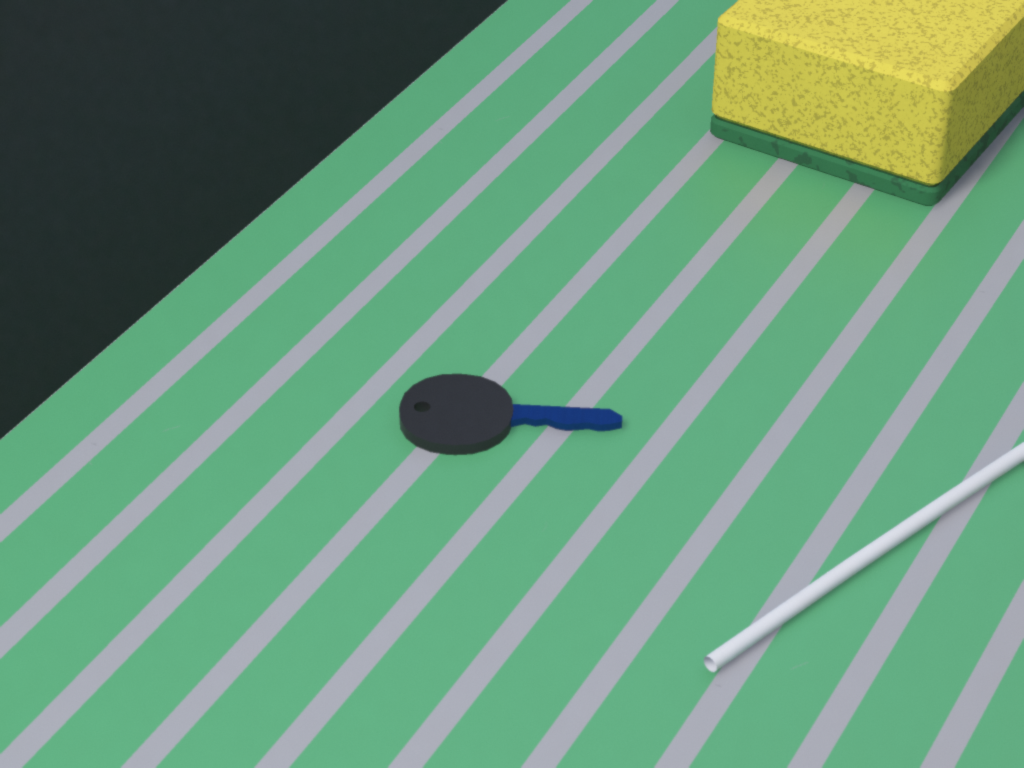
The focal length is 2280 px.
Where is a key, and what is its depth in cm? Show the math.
Location: (482, 415)
Opposite edges: (399, 414), (619, 414)
Apparent size = 619 − 399 = 220 px
Physical size ≈ 5.2 cm
Depth = focal length × physical size / apparent size = 2280 × 5.2 / 220 = 53.9 cm
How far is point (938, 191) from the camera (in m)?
0.616
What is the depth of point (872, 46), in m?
0.610
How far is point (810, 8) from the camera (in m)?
0.626
